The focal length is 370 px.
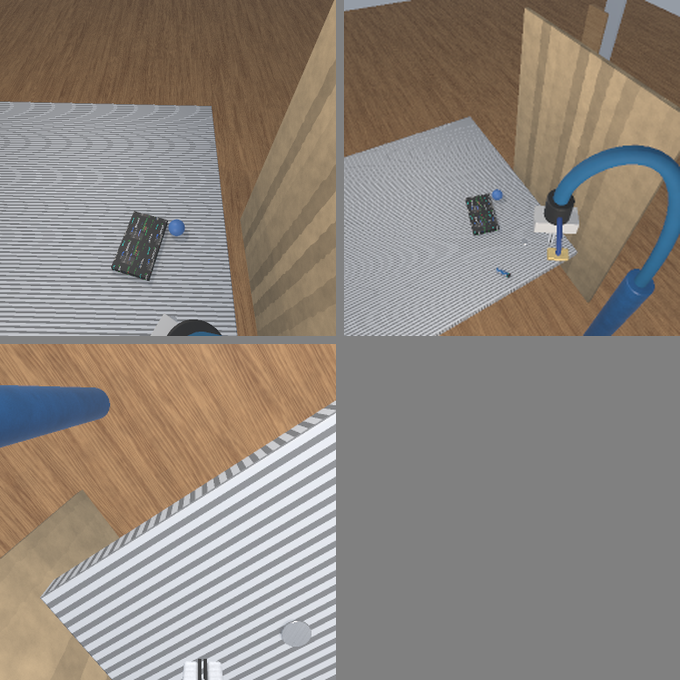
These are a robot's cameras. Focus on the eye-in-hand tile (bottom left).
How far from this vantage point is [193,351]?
103.0 centimetres

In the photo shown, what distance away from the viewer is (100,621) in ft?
0.90

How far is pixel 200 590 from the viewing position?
0.26 meters

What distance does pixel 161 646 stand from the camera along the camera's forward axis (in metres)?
0.28

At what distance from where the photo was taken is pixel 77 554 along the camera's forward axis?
94.1 cm

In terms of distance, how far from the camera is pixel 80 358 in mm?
1061

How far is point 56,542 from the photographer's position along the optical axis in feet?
2.92

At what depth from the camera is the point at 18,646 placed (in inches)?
24.69

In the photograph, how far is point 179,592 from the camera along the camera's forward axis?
26.3 centimetres

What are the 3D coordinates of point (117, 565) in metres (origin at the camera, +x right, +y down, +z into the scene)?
(-0.035, 0.037, 0.260)
